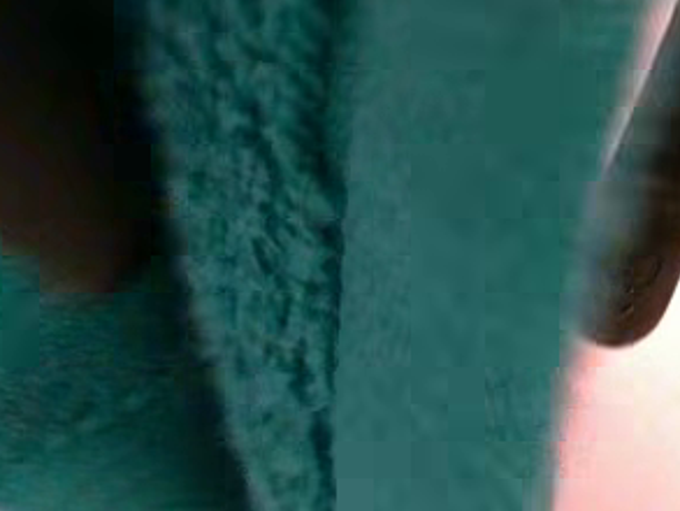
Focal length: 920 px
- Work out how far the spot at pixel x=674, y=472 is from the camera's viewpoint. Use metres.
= 0.20
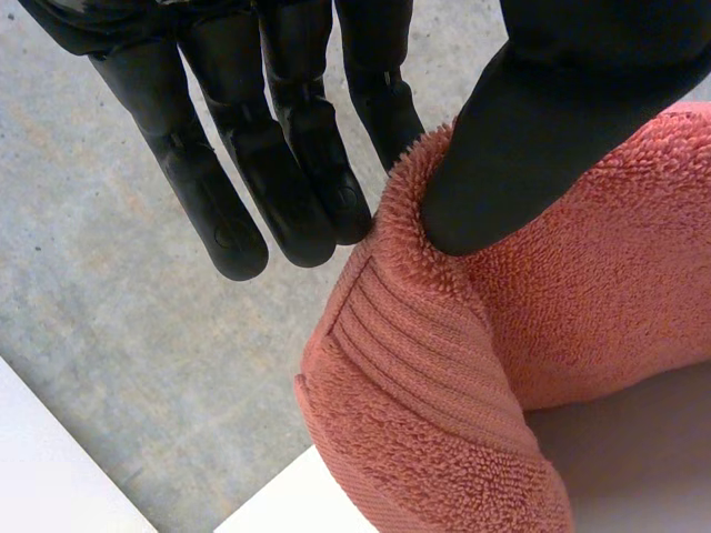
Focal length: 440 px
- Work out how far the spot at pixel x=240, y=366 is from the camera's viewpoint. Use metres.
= 0.65
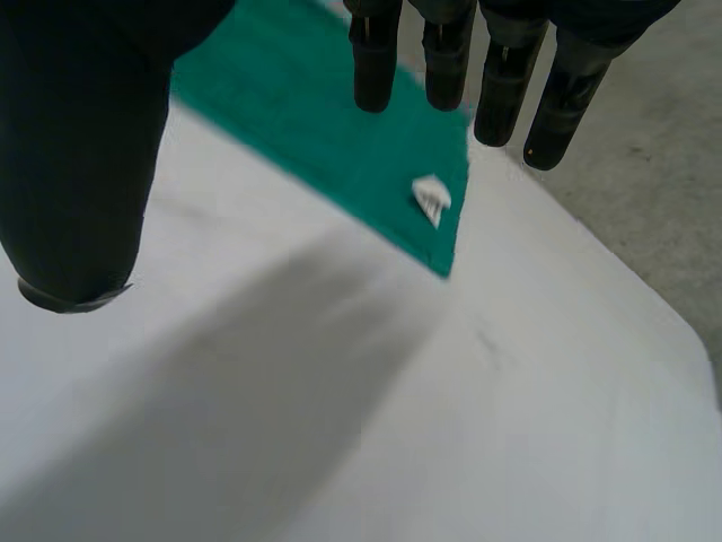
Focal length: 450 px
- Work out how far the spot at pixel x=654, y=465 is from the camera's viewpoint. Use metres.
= 0.32
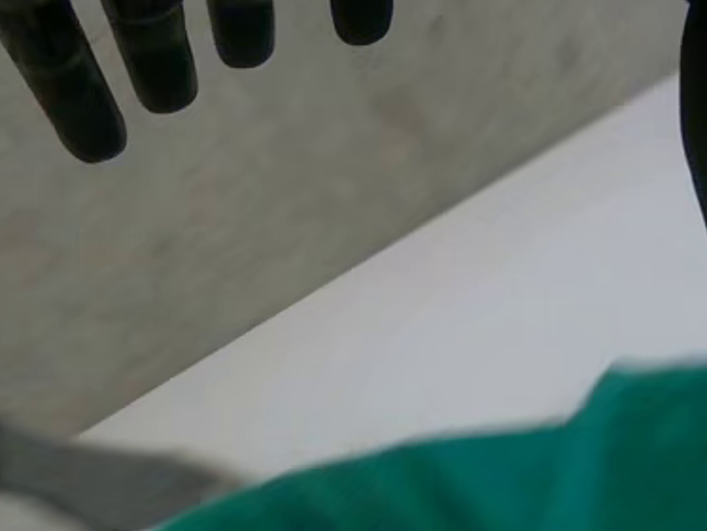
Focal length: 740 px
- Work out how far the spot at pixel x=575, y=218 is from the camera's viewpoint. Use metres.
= 0.53
